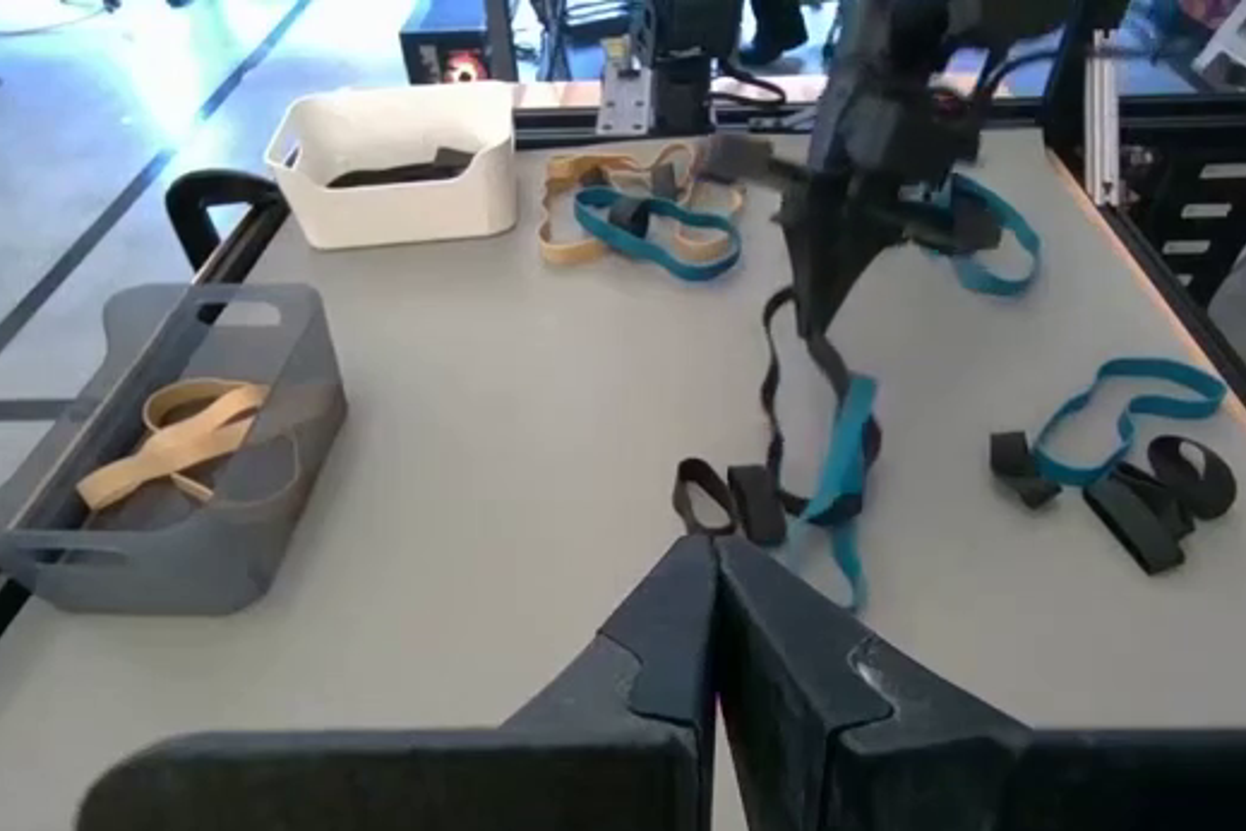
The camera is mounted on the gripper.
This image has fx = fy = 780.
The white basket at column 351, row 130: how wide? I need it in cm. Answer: 18.4 centimetres
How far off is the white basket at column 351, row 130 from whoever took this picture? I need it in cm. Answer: 71.9 centimetres
